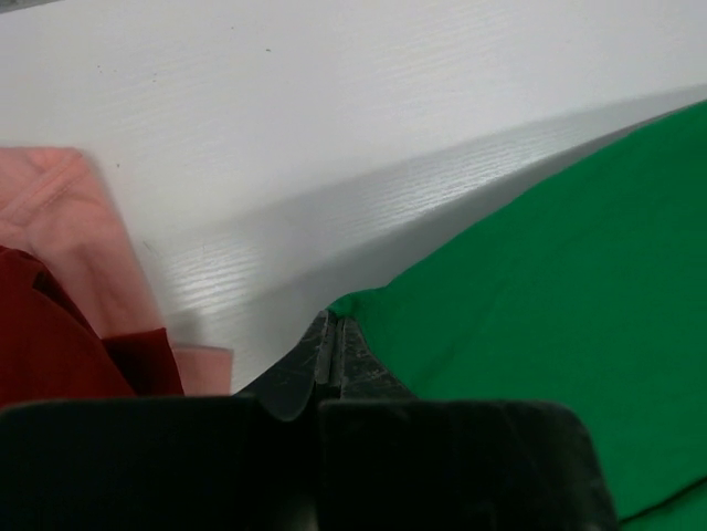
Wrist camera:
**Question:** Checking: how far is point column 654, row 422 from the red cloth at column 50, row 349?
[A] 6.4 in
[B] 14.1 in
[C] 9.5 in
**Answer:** B

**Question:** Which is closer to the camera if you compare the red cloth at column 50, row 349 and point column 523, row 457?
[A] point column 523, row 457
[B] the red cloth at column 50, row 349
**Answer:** A

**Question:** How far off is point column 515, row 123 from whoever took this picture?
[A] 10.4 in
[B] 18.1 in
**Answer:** A

